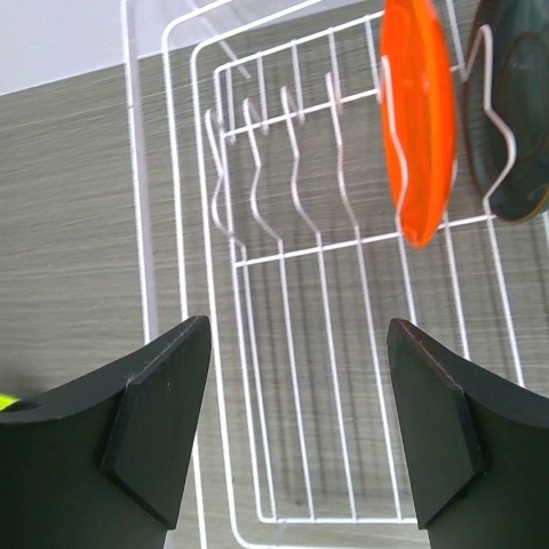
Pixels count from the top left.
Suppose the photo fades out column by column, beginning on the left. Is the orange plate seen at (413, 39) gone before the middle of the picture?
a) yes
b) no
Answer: b
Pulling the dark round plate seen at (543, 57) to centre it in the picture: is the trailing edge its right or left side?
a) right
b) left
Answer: a
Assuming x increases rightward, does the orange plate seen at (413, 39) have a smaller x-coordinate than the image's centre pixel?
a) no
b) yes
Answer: a
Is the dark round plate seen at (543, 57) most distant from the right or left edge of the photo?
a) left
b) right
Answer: a
